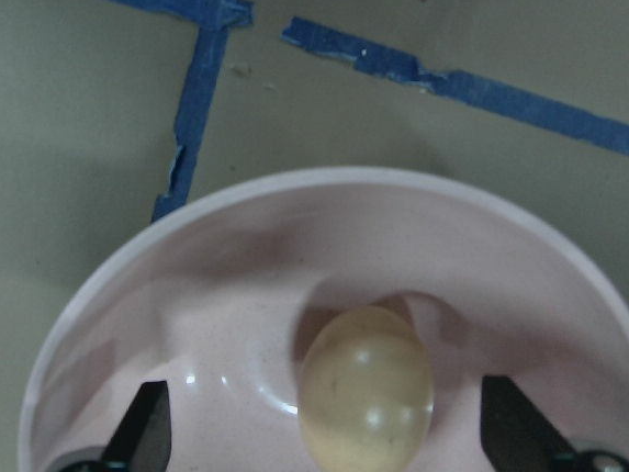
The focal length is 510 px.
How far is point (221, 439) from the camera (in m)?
0.176
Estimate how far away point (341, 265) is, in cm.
17.0
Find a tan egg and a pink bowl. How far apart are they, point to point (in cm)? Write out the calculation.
Tan egg: at (367, 389), depth ≈ 14.8 cm
Pink bowl: at (201, 273), depth ≈ 16.3 cm
Offset in the image plane ≈ 6.0 cm
Depth offset = 16.3 - 14.8 = 1.5 cm
Distance = √(offset in the image plane² + depth offset²) = √(6.0² + 1.5²) = 6.2 cm
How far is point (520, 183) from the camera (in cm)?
17.3
